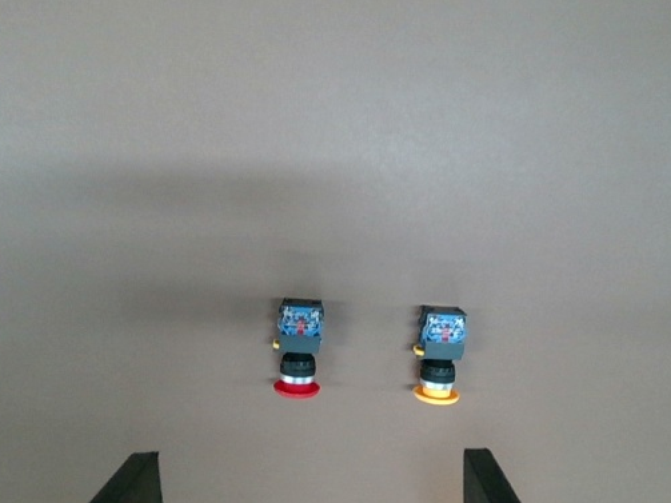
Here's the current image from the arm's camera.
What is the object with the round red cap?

A push button switch.

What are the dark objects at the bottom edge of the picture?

The gripper's fingers.

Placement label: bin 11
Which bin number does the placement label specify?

Bin 11.

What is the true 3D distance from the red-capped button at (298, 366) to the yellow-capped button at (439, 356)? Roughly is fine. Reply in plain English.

Roughly 4 inches in a straight line.

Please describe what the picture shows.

Two push button switches, one with a red cap and one with a yellow cap, lie on a plain grey surface, with two dark gripper fingers visible at the bottom edge.

